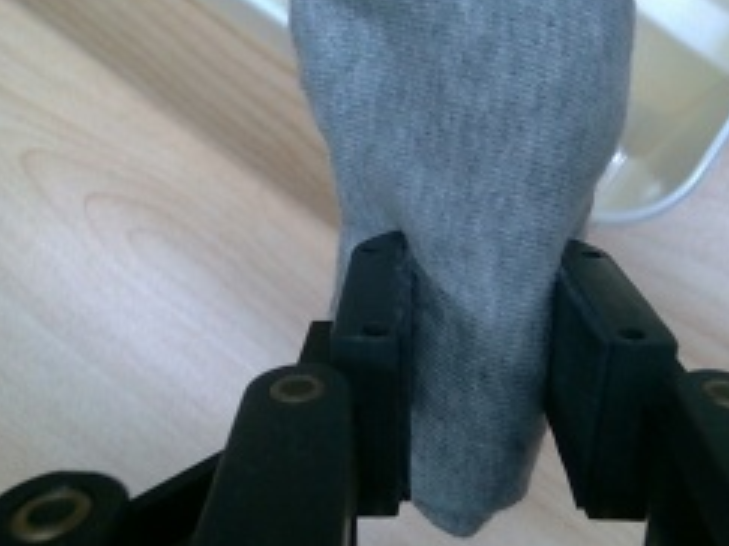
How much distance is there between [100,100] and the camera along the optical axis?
0.248 metres

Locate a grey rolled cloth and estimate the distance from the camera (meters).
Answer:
[469, 190], 0.087 meters

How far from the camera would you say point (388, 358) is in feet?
0.247

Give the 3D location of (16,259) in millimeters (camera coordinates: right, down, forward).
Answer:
(-127, -5, 249)

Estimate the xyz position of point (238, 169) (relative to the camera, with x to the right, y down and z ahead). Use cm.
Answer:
(-4.5, -3.8, 24.0)

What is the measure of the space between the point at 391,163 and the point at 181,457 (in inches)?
7.06

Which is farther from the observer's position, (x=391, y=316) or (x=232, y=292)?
(x=232, y=292)

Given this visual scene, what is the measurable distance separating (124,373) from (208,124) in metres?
0.095

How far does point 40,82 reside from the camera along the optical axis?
25.2cm

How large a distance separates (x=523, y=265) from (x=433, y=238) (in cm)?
1.3

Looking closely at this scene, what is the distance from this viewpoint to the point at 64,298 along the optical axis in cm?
24.6

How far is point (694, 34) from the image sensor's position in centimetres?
21.9

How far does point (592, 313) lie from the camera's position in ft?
0.262

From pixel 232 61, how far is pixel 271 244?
0.069 m

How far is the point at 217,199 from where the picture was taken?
0.789 ft

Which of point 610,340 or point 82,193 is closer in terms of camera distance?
point 610,340

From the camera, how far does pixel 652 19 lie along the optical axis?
222mm

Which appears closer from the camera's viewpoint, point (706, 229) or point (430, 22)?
point (430, 22)
